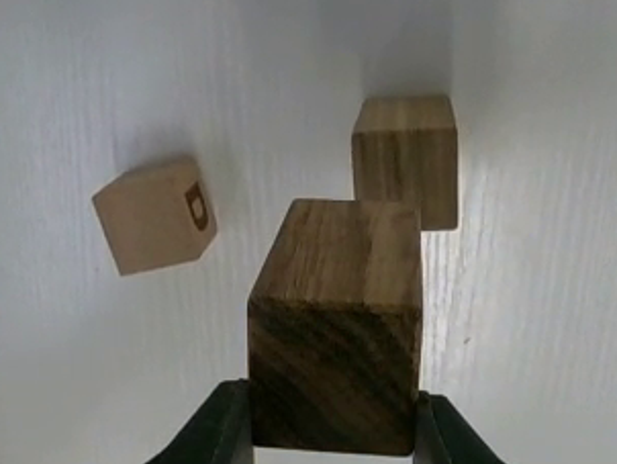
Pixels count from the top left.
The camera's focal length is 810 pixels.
(1) is the cube at 158,215 thinner than 6 cm across
Solution: yep
(2) What's the minimum gripper opening that fits around the wood block at 336,307 in cm? Use a full sentence.
Solution: Edge to edge, the wood block at 336,307 spans 2.9 cm.
(3) Is the wood block at 336,307 nearer the camera than the cube at 158,215, or is it the reverse? Use a full sentence.
Solution: Comparing the wood block at 336,307 and the cube at 158,215, the smaller distance from the camera belongs to the wood block.
